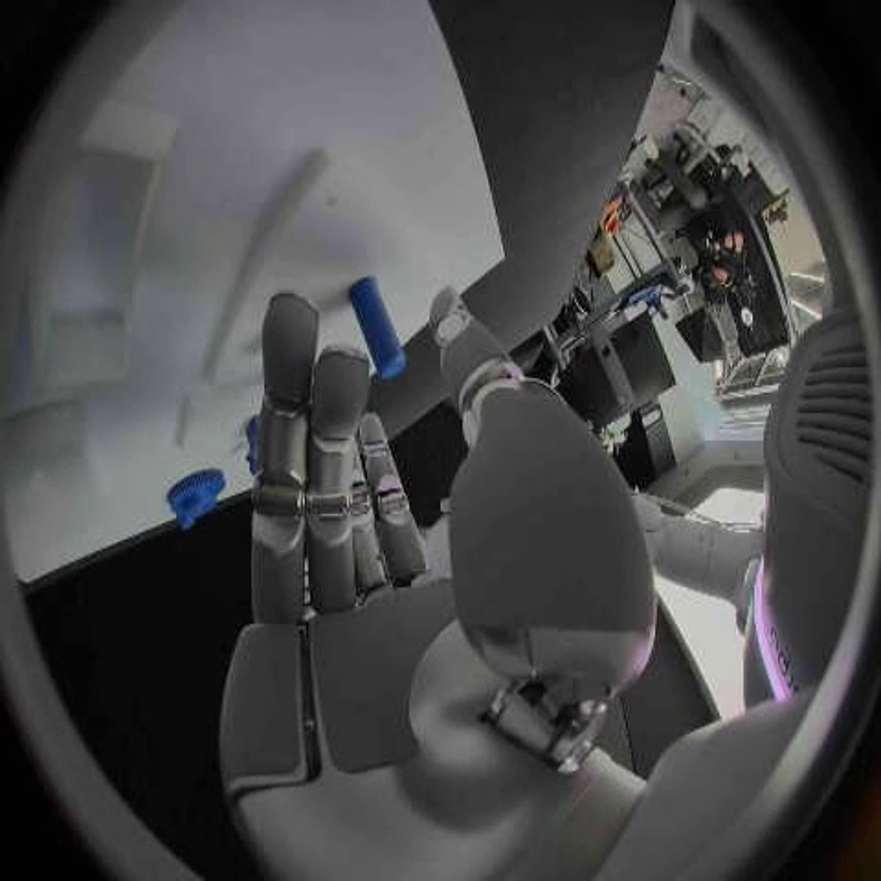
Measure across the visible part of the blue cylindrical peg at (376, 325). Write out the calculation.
True size ≈ 4.6 cm
Edges: (360, 280), (395, 377)
Size in the image = √((395 − 360)² + (377 − 280)²) = 103 px
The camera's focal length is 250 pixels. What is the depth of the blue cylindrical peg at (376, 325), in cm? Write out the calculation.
Depth = focal length × true size ÷ size in the image = 250 × 4.6 ÷ 103 = 11.2 cm
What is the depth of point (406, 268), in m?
0.132
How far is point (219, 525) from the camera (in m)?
0.501
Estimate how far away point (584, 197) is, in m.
0.149
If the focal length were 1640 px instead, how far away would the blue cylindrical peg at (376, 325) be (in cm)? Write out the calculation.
Depth = focal length × true size ÷ size in the image = 1640 × 4.6 ÷ 103 = 73.2 cm
